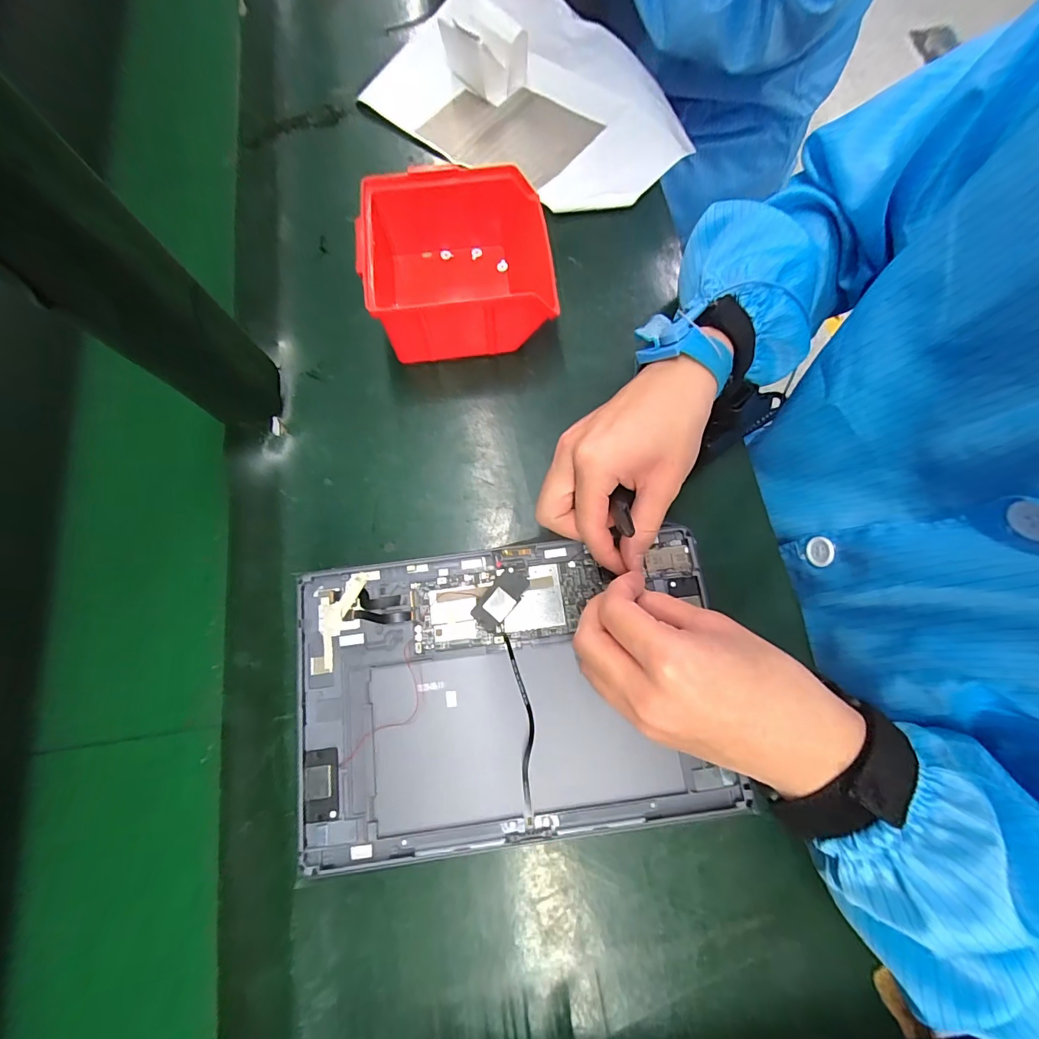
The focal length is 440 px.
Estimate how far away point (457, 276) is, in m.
0.307
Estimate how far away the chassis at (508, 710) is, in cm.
26.8
